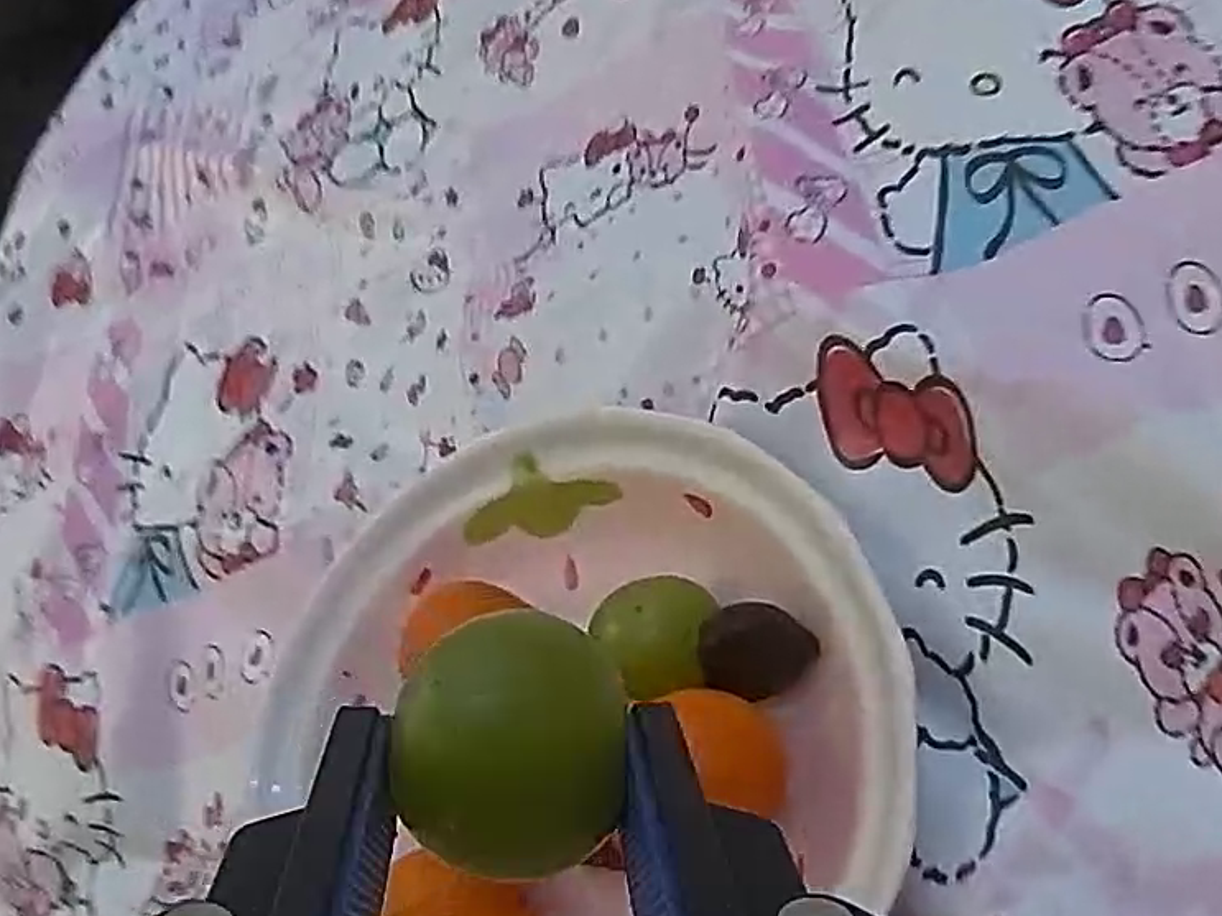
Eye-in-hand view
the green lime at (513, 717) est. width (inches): 1
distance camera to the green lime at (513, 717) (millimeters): 108
